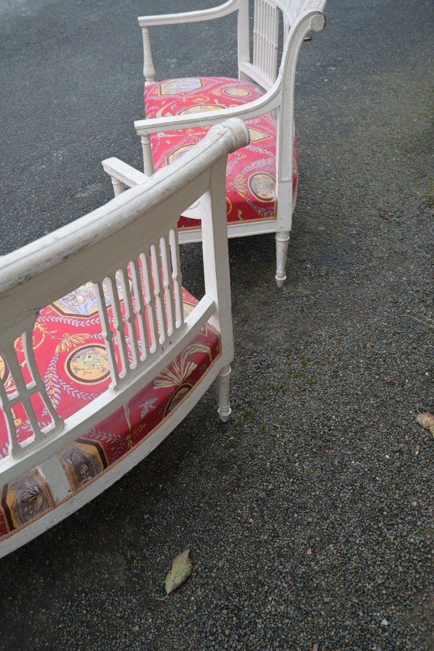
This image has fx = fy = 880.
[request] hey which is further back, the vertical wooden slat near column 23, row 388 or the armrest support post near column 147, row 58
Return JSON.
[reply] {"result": "armrest support post"}
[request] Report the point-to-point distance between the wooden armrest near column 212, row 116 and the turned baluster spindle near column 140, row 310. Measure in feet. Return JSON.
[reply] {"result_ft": 2.8}
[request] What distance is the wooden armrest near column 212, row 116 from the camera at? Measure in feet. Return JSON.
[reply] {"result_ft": 8.5}
